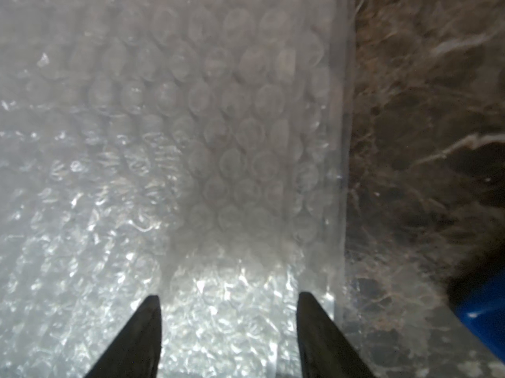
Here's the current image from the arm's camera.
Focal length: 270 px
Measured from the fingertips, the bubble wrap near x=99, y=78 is 8.9 cm away.
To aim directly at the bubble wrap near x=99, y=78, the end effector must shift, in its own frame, up.
